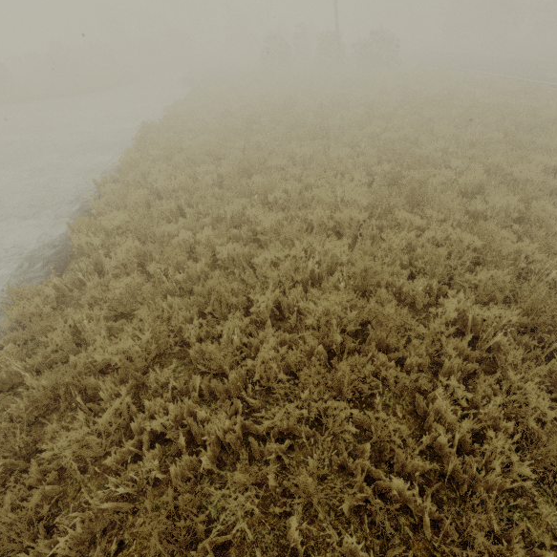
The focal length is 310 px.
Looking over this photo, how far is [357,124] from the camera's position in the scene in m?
11.1

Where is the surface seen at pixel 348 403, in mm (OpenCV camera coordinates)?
(735, 1307, 3226)

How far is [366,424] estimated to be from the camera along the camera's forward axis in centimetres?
326

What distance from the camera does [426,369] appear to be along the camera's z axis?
368cm

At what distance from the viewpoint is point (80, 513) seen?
2.87 metres

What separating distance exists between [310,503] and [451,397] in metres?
1.85

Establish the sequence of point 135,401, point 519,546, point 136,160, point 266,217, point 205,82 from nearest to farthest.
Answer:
point 519,546, point 135,401, point 266,217, point 136,160, point 205,82

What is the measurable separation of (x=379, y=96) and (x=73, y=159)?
13.7m

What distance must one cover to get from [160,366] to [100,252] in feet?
9.13

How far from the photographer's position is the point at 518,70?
1881 centimetres

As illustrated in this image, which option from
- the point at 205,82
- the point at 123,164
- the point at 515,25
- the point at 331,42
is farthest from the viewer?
the point at 515,25

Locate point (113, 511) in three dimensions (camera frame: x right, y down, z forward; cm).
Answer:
(-150, 212, 289)

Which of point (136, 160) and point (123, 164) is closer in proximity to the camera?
point (123, 164)

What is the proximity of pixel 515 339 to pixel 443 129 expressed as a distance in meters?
7.85

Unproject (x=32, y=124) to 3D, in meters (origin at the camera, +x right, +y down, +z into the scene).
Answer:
(-13.21, -8.28, 16.51)

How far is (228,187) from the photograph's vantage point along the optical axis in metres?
7.71

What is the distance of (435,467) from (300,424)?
134 cm

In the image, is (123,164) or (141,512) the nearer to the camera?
(141,512)

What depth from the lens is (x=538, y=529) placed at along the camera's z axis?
8.49 ft

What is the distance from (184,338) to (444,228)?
4916 mm

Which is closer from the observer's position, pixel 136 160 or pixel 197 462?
pixel 197 462
